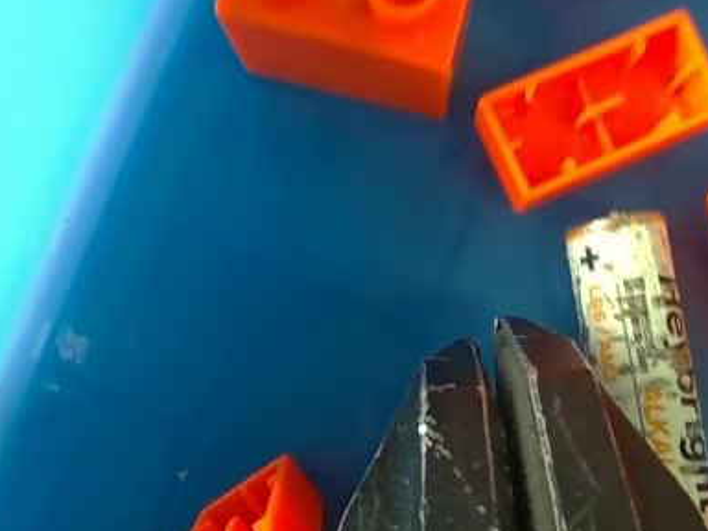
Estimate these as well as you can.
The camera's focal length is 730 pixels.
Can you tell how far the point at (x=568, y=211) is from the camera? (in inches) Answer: about 4.4 inches
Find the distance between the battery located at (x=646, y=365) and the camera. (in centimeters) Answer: about 9.9 centimeters
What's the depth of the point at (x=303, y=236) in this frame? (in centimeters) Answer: about 11.1 centimeters
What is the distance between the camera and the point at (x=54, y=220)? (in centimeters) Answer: about 11.5 centimeters
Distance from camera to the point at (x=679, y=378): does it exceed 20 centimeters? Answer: no
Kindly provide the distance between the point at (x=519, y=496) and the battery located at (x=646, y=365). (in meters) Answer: about 0.043 meters
